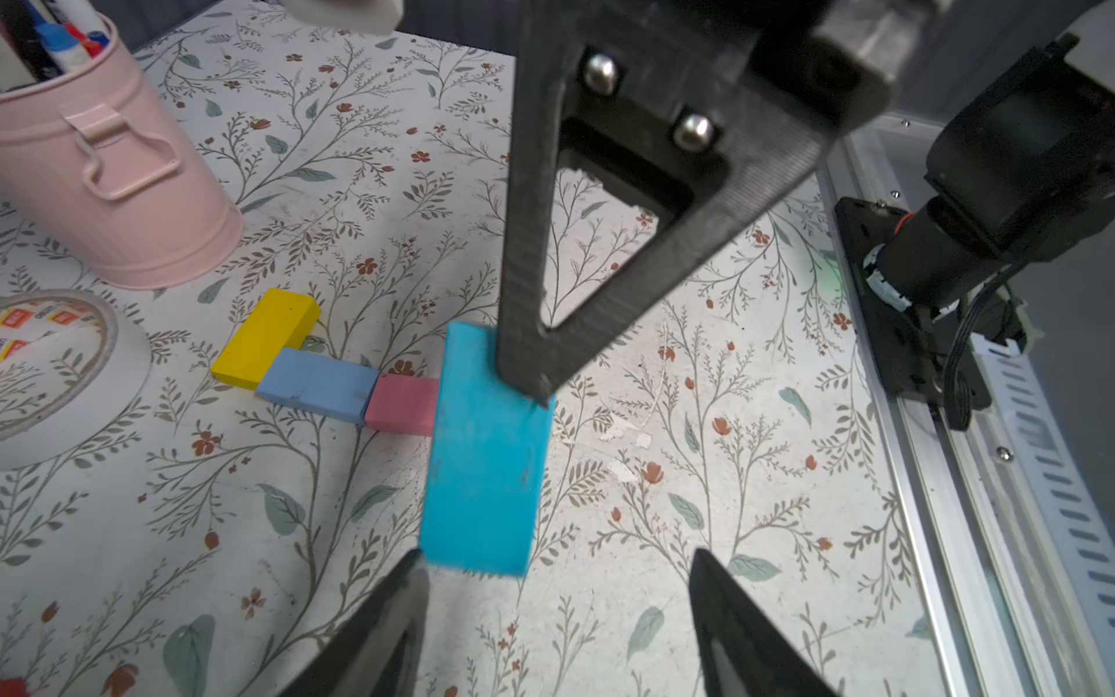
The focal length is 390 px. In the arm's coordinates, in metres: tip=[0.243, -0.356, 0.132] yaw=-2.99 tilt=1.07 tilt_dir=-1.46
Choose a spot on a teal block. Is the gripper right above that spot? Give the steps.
Teal block: pixel (482, 452)
Spot straight below the gripper: (539, 601)
Error right in the image ≈ -0.020 m
Error up in the image ≈ 0.023 m
Image right, in the arm's axes = (cos(yaw), sin(yaw)) = (cos(-2.99), sin(-2.99)) = (-0.989, -0.151)
Image up, in the arm's axes = (-sin(yaw), cos(yaw)) = (0.151, -0.989)
Move = error right · image right + error up · image up = -0.020 · (-0.989, -0.151) + 0.023 · (0.151, -0.989) = (0.023, -0.020) m
Goal = tip + move = (0.243, -0.356) + (0.023, -0.020) = (0.266, -0.376) m
Distance to move = √(0.023² + (-0.020)²) = 0.030 m
Lined up (within 0.02 m)? 0.030 ≥ 0.02, so no
